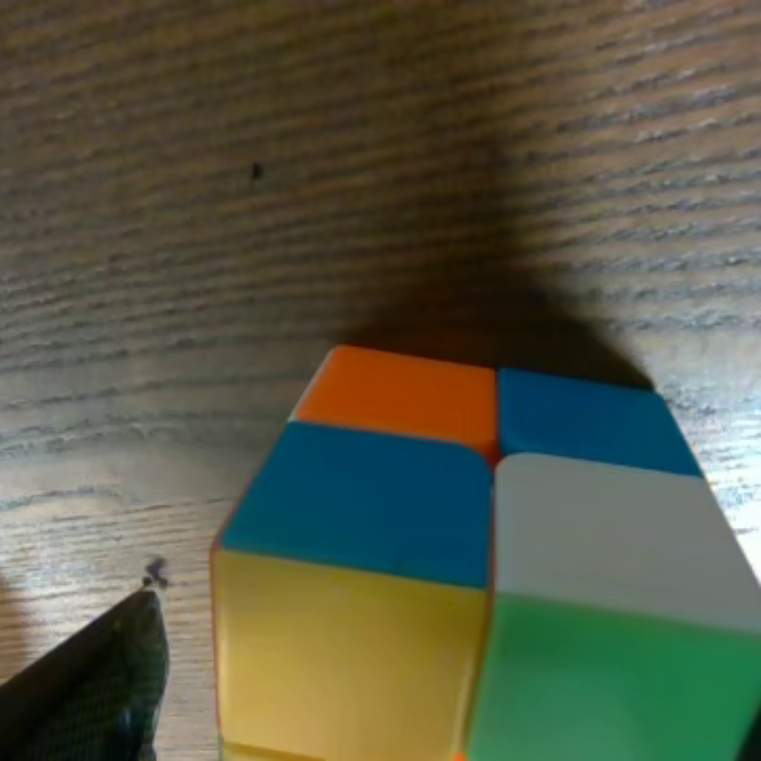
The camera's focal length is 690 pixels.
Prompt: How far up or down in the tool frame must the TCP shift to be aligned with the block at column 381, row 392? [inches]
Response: up 1.2 inches

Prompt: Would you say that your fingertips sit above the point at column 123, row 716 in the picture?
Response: yes

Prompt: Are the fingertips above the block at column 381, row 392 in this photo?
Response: no

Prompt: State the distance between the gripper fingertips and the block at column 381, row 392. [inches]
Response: 1.3 inches

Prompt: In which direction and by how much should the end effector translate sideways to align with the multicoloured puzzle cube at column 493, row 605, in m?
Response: right 0.010 metres

